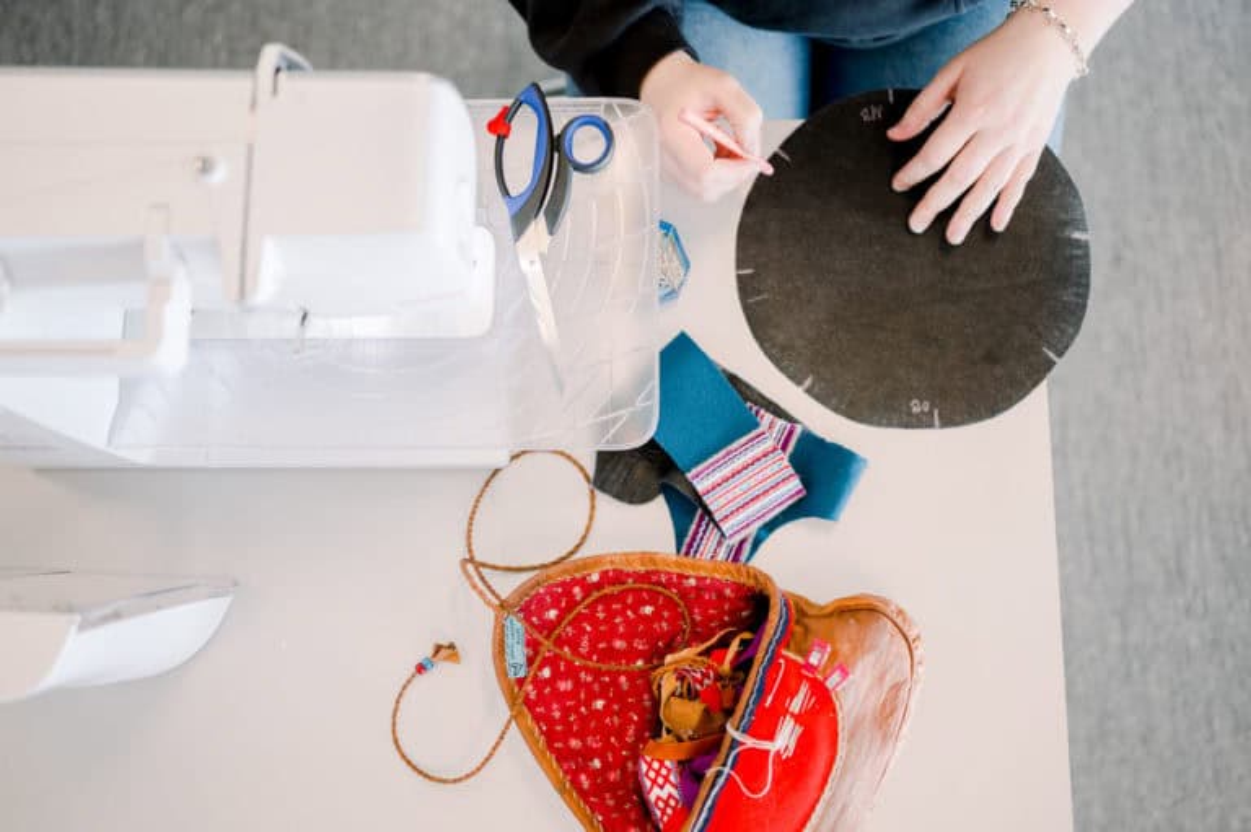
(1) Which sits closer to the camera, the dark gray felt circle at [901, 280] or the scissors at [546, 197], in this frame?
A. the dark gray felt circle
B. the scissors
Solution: B
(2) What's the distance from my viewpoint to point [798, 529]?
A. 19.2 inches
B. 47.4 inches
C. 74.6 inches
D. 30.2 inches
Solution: B
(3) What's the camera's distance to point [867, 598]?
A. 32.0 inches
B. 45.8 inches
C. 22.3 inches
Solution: B
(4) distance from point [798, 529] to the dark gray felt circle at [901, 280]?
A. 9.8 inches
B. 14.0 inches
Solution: A
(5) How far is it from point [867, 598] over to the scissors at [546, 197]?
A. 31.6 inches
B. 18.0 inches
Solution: B
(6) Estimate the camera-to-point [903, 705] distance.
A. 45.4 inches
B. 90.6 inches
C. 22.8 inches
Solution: A
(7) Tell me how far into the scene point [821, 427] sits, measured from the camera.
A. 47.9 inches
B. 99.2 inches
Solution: A
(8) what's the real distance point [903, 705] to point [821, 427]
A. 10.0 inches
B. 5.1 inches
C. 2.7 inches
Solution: A
